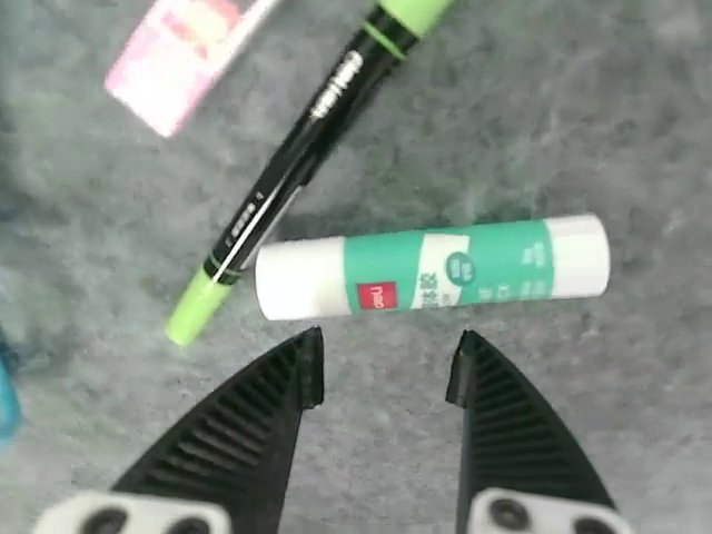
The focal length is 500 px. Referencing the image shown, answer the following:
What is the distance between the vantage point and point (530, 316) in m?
0.141

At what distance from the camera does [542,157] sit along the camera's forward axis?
0.395 feet

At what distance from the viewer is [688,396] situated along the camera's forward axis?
15.2 cm

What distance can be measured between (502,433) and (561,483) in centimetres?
1.4

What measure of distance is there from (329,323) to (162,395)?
6.1 cm

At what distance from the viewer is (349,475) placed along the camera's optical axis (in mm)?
174

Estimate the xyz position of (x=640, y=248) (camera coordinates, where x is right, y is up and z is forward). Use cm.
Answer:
(7.1, 0.5, 13.0)

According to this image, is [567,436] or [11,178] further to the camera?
[11,178]

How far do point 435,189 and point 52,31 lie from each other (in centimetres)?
9.4

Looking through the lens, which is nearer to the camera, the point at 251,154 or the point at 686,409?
the point at 251,154

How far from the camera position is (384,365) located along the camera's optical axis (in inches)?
5.94

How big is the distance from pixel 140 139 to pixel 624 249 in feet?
0.409

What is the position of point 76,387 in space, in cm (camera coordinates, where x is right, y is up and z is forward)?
(-9.2, -3.8, 16.0)

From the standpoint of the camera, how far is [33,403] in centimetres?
16.3

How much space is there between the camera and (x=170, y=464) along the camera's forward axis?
0.084 meters

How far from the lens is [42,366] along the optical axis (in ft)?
0.512

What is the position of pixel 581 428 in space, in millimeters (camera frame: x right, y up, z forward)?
(68, -51, 160)

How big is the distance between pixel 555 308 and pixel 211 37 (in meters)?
0.108

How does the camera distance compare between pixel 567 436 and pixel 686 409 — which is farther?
pixel 686 409

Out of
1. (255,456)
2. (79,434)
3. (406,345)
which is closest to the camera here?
(255,456)

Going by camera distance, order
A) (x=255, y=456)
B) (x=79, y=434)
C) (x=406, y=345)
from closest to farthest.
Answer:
(x=255, y=456)
(x=406, y=345)
(x=79, y=434)

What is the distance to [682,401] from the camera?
0.502 ft
